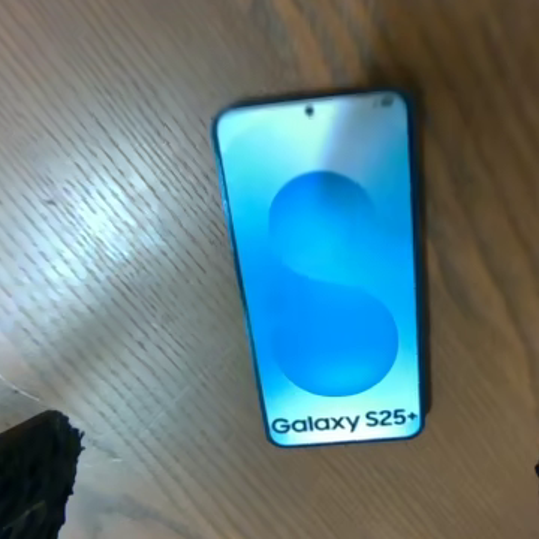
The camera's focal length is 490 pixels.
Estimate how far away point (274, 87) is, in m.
0.18
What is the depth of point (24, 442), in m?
0.08
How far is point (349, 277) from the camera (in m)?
0.20
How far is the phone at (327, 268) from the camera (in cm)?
20.1
